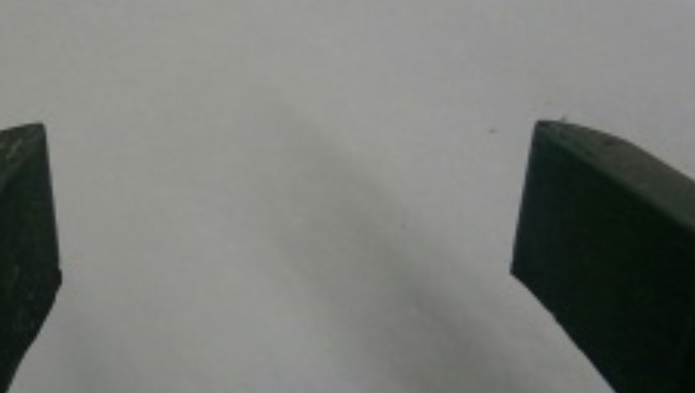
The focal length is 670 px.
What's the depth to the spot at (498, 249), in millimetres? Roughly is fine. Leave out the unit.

153

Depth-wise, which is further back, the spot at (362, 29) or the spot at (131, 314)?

spot at (362, 29)

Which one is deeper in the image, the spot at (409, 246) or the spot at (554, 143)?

spot at (409, 246)

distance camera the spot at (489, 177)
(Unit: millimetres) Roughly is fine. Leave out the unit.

160

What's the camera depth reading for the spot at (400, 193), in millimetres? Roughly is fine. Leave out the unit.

161

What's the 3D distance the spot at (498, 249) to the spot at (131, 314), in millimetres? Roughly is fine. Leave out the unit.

85

